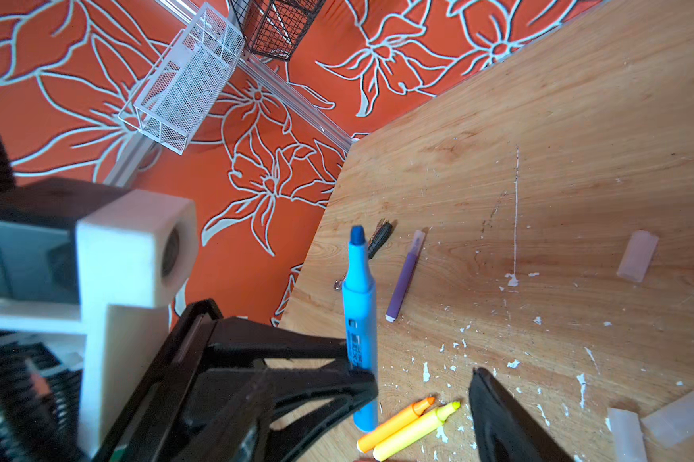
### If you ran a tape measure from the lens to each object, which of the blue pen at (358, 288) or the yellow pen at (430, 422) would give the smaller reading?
The blue pen.

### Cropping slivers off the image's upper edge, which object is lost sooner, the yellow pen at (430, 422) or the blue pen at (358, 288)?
The blue pen.

